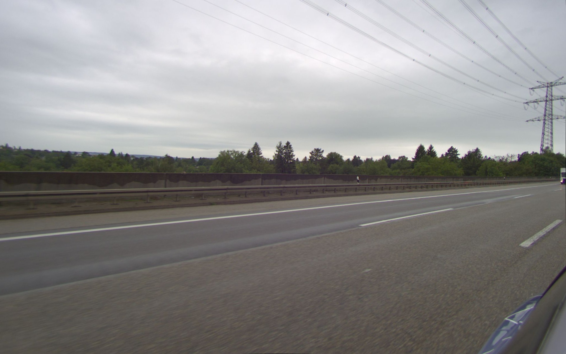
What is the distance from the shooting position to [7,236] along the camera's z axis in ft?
21.7

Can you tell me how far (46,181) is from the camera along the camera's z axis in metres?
11.6

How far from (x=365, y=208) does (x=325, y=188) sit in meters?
8.37

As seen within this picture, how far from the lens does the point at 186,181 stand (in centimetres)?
1522

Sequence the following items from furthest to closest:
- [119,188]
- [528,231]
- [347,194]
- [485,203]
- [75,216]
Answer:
[347,194] > [485,203] > [119,188] > [75,216] > [528,231]

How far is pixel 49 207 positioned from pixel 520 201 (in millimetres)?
22912

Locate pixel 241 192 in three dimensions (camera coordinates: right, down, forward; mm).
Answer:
(-2232, 1087, 17450)

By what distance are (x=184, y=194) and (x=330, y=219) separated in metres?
8.75

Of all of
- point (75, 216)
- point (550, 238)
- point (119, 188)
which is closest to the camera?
point (550, 238)

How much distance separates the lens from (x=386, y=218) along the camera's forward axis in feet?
31.4

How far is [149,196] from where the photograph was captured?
46.1 ft

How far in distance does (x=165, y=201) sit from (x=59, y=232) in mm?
6417

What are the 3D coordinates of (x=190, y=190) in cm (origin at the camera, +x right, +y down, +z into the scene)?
(-431, 77, 1418)

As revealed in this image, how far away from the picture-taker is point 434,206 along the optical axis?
12842mm

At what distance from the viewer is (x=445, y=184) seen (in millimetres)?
37104

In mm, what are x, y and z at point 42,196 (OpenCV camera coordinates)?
(-8525, 793, 10535)

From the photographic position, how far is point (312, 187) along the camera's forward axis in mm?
19625

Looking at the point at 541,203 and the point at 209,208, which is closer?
the point at 209,208

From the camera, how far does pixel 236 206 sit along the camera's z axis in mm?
13005

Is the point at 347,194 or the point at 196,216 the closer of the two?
the point at 196,216

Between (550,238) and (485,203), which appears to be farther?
(485,203)

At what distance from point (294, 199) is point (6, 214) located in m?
11.9

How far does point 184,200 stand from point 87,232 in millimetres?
6837
